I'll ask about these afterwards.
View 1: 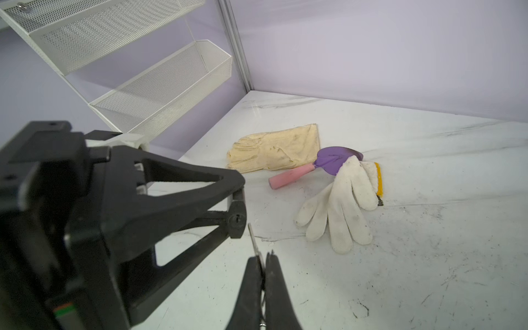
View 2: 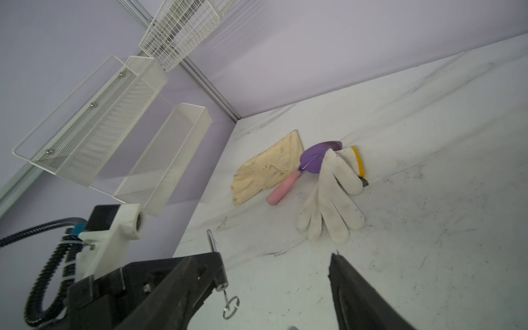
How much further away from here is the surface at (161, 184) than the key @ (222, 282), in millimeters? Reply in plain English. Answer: It's 296 mm deeper.
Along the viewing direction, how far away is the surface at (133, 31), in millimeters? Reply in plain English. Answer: Estimated at 572 mm.
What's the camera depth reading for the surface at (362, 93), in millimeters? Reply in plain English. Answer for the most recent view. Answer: Close to 464 mm.
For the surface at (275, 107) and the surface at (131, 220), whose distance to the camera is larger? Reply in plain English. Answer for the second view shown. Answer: The surface at (275, 107) lies farther out.
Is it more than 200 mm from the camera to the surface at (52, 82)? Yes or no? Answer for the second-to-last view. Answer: Yes
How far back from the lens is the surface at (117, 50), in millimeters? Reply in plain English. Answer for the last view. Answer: Around 541 mm.
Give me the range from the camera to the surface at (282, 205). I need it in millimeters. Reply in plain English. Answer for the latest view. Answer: Looks like 435 mm.
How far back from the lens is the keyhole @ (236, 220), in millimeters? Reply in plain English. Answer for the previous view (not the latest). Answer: Maybe 127 mm.
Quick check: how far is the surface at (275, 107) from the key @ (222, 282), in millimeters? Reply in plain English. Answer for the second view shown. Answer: About 623 mm apart.
